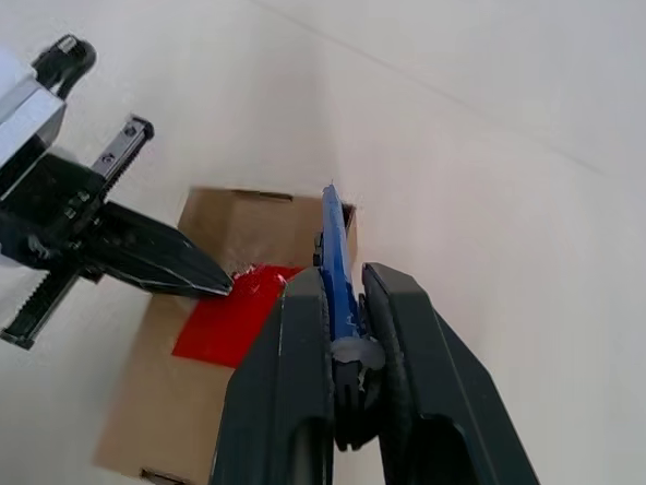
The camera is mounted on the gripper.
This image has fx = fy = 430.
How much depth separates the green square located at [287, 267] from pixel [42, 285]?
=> No green square in view, so I can't say.
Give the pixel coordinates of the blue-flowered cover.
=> No blue-flowered cover in view, so I can't say.
